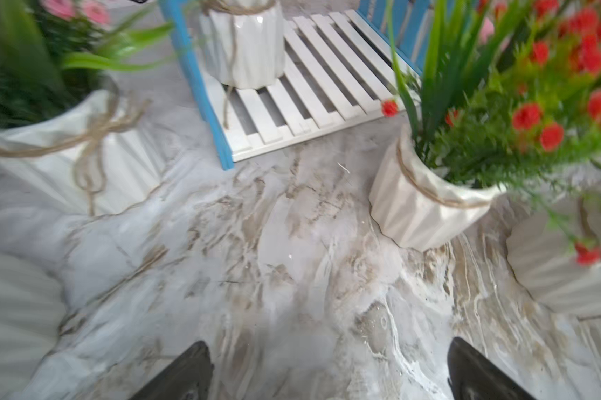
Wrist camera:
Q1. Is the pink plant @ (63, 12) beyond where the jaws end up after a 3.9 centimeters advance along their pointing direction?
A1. yep

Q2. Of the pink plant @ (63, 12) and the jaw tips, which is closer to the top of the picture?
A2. the pink plant @ (63, 12)

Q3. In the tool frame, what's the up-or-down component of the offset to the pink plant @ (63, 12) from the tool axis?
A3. up 11.8 centimeters

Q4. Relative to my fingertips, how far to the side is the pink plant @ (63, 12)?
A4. left 12.3 centimeters

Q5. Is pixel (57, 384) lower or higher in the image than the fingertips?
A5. lower

